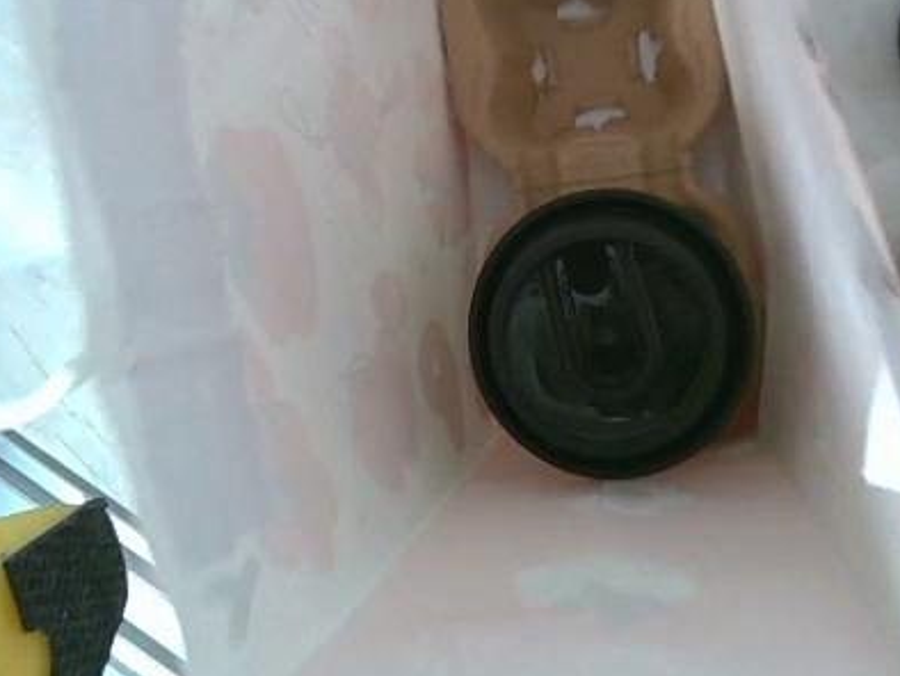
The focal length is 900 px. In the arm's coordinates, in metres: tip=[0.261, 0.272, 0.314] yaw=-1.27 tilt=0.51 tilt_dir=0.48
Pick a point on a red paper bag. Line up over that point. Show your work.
Red paper bag: pixel (213, 229)
Going straight down, the gripper lands at: (615, 353)
Gap right in the image ≈ -0.082 m
Gap up in the image ≈ 0.036 m
Image right, in the arm's axes = (cos(yaw), sin(yaw)) = (cos(-1.27), sin(-1.27)) = (0.296, -0.955)
Image up, in the arm's axes = (-sin(yaw), cos(yaw)) = (0.955, 0.296)
Move = gap right × image right + gap up × image up = -0.082 × (0.296, -0.955) + 0.036 × (0.955, 0.296) = (0.010, 0.089) m
Goal = tip + move = (0.261, 0.272) + (0.010, 0.089) = (0.271, 0.361) m
Distance to move = √(0.010² + 0.089²) = 0.090 m
Lined up before moving (within 0.02 m)? 0.090 ≥ 0.02, so no
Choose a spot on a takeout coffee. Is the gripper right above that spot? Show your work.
Takeout coffee: pixel (611, 334)
Going straight down, the gripper lands at: (615, 353)
Gap right in the image ≈ -0.001 m
Gap up in the image ≈ 0.006 m
Image right, in the arm's axes = (cos(yaw), sin(yaw)) = (cos(-1.27), sin(-1.27)) = (0.296, -0.955)
Image up, in the arm's axes = (-sin(yaw), cos(yaw)) = (0.955, 0.296)
Move = gap right × image right + gap up × image up = -0.001 × (0.296, -0.955) + 0.006 × (0.955, 0.296) = (0.005, 0.003) m
Goal = tip + move = (0.261, 0.272) + (0.005, 0.003) = (0.266, 0.275) m
Distance to move = √(0.005² + 0.003²) = 0.006 m
Lined up (within 0.02 m)? 0.006 < 0.02, so yes
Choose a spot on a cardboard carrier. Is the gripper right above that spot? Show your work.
Cardboard carrier: pixel (579, 44)
Going straight down, the gripper lands at: (615, 353)
Gap right in the image ≈ -0.018 m
Gap up in the image ≈ 0.121 m
Image right, in the arm's axes = (cos(yaw), sin(yaw)) = (cos(-1.27), sin(-1.27)) = (0.296, -0.955)
Image up, in the arm's axes = (-sin(yaw), cos(yaw)) = (0.955, 0.296)
Move = gap right × image right + gap up × image up = -0.018 × (0.296, -0.955) + 0.121 × (0.955, 0.296) = (0.110, 0.053) m
Goal = tip + move = (0.261, 0.272) + (0.110, 0.053) = (0.371, 0.325) m
Distance to move = √(0.110² + 0.053²) = 0.122 m
Lined up (within 0.02 m)? 0.122 ≥ 0.02, so no
